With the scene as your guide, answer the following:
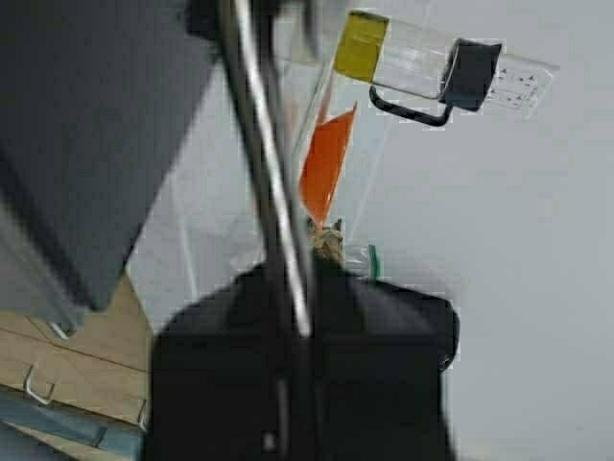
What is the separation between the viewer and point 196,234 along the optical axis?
1.087 feet

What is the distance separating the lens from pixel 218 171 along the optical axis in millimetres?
337

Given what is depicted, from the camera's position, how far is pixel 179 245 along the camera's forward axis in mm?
324

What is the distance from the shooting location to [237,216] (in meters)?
0.429

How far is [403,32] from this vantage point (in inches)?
28.28

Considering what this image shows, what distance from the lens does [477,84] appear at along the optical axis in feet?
2.421

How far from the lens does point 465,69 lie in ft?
2.380

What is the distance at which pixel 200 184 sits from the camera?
0.311m
